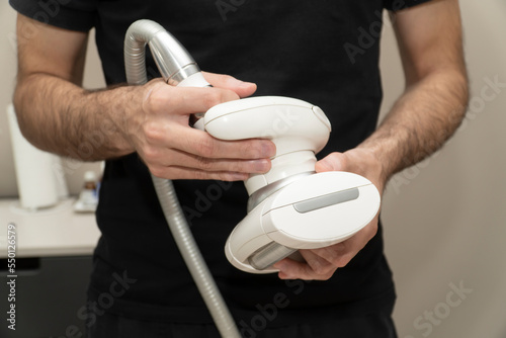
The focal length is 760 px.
[request] What's the real length of the white plastic casing at <306, 221>, longest dimension?
[reply] Approx. 15.3 centimetres.
[request] Find the true width of the white object on counter at <34, 170>.
[reply] Approx. 10.1 centimetres.
[request] Depth estimate for the white object on counter at <34, 170>, please.
[reply] Approx. 166.7 centimetres.
